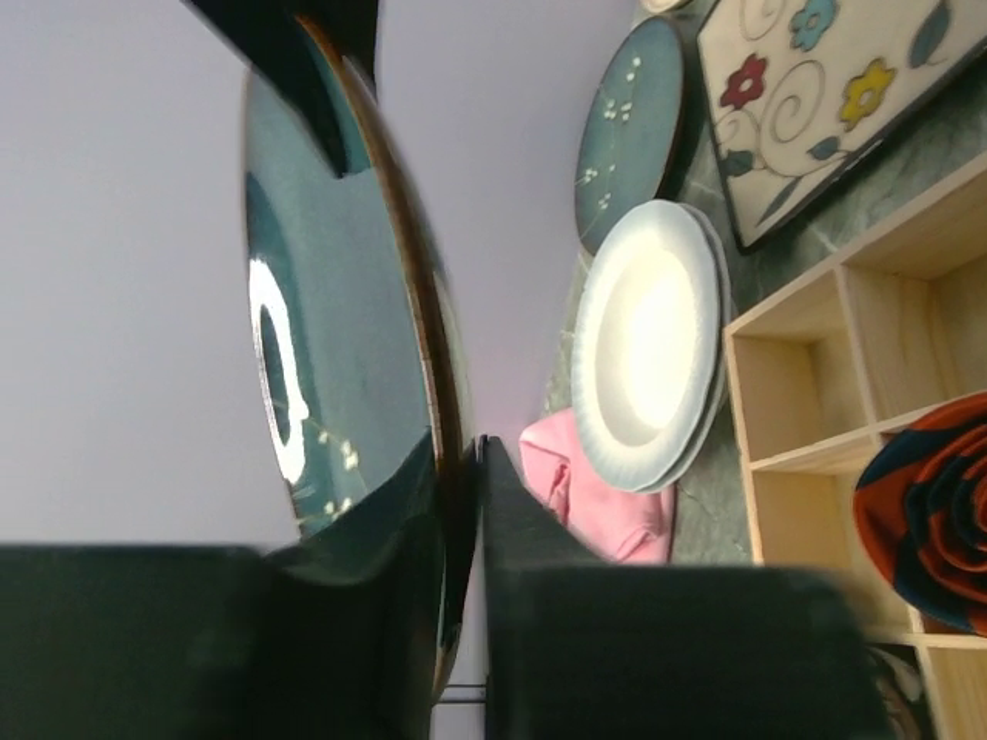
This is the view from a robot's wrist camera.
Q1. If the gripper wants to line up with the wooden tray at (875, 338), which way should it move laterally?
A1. right

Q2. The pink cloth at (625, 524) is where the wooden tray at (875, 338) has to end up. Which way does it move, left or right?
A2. left

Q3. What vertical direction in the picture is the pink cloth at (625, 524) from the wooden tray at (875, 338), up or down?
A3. down

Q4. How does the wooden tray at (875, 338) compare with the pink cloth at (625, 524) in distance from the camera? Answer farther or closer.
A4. closer

